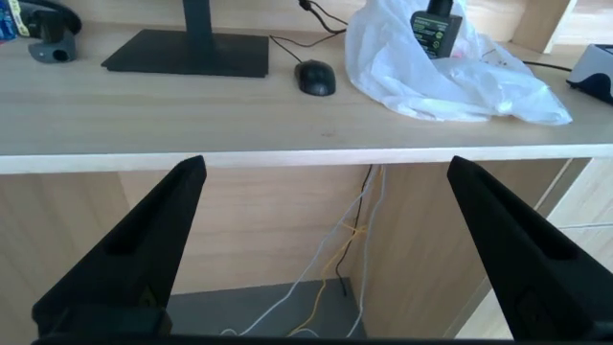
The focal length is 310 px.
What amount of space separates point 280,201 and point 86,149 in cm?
70.3

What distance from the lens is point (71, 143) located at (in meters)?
0.282

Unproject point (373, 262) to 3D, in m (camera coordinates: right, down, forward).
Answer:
(0.230, 0.270, 1.020)

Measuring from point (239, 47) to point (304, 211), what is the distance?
59.0 cm

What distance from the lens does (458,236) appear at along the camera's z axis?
624 millimetres

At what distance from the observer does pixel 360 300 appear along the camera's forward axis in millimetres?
1136

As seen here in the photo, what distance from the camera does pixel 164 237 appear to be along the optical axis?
0.301 ft

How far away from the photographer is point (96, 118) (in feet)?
1.053

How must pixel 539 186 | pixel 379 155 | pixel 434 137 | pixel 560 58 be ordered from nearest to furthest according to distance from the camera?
1. pixel 379 155
2. pixel 434 137
3. pixel 539 186
4. pixel 560 58

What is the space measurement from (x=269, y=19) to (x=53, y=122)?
0.488m

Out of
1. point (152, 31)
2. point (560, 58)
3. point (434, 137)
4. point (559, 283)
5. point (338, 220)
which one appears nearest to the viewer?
point (559, 283)

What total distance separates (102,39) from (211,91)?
28.0 centimetres

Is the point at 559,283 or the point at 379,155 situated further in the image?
the point at 379,155

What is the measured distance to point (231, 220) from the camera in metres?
0.977

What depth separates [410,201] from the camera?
2.570 ft

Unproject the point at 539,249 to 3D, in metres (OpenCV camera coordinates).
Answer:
(0.062, 0.018, 0.080)

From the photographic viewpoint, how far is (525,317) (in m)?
0.082

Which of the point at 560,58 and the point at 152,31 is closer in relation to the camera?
the point at 152,31

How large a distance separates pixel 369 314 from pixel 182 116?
98.2cm

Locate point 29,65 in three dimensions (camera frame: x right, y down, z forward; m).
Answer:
(-0.363, -0.152, 0.415)

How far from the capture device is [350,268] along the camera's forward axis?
119.5cm

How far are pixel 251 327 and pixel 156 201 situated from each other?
1119 millimetres

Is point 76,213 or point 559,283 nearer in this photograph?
point 559,283
